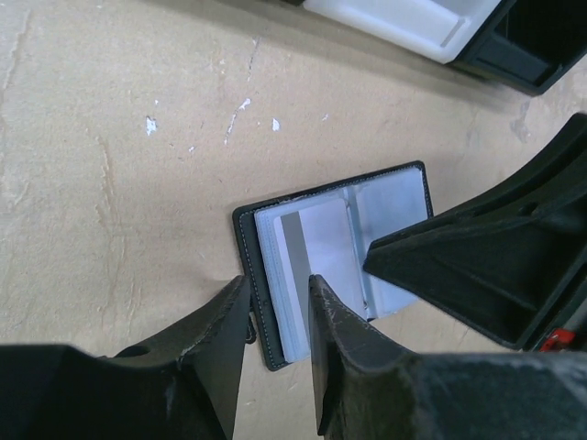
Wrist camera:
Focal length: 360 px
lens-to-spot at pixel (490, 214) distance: 158 millimetres
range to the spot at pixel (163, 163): 184 millimetres
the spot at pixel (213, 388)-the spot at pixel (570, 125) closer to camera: The spot at pixel (213, 388)
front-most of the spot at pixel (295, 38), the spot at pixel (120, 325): The spot at pixel (120, 325)
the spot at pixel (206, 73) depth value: 192 millimetres
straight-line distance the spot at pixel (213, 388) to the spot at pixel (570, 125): 183 millimetres
